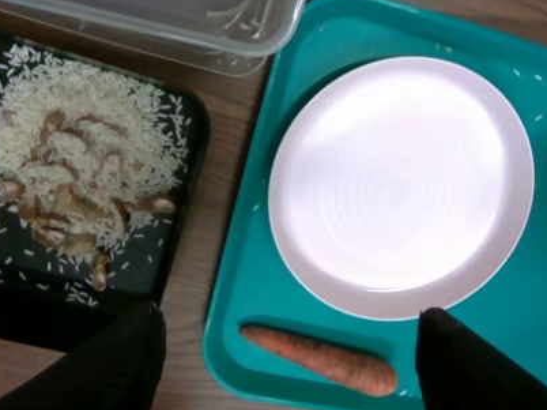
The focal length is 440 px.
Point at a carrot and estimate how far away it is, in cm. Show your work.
Pixel: (359, 371)
Opposite edges: (240, 332), (396, 384)
Apparent size = sqrt((396 - 240)**2 + (384 - 332)**2) = 164 px
Real size ~ 12.5 cm
Distance = focal length * real size / apparent size = 440 * 12.5 / 164 = 33.5 cm
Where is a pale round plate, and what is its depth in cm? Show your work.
Pixel: (402, 176)
Opposite edges: (304, 285), (498, 91)
Apparent size = sqrt((498 - 304)**2 + (285 - 91)**2) = 274 px
Real size ~ 18.6 cm
Distance = focal length * real size / apparent size = 440 * 18.6 / 274 = 29.9 cm
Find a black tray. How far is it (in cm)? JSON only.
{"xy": [11, 311], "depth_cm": 31.0}
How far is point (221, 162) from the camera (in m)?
0.307
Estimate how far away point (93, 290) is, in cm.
31.4
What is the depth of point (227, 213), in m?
0.315
